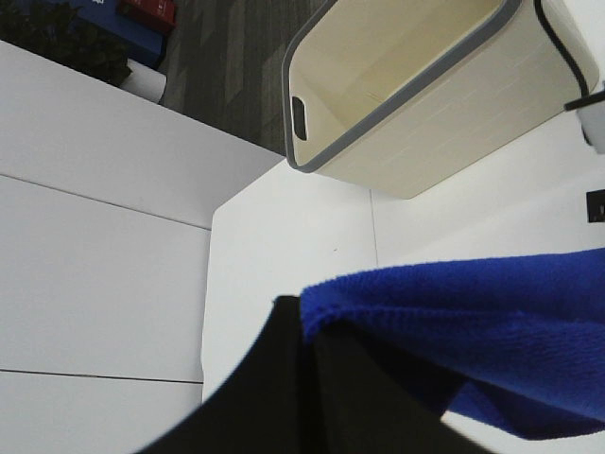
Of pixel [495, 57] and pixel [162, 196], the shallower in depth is pixel [495, 57].
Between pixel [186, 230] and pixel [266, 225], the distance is 30.4 cm.
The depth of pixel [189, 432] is 6.3 cm.
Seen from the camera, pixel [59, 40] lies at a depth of 403.9 cm.
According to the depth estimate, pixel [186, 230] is 130.6 cm from the camera.
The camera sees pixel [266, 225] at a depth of 111.6 cm.
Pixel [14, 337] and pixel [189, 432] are 107.5 cm apart.
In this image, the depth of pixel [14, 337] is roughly 94.9 cm.
